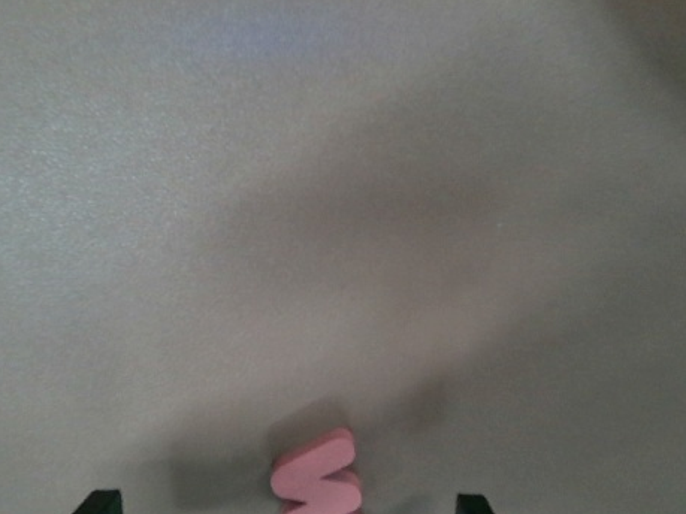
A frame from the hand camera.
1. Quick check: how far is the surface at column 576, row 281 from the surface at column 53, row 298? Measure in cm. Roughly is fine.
14 centimetres
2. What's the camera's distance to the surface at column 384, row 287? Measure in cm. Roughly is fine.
16 centimetres
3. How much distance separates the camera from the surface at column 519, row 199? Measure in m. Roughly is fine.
0.15 metres
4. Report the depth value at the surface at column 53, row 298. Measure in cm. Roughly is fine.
15 centimetres
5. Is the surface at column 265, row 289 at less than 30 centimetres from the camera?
yes
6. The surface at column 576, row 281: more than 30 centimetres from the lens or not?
no
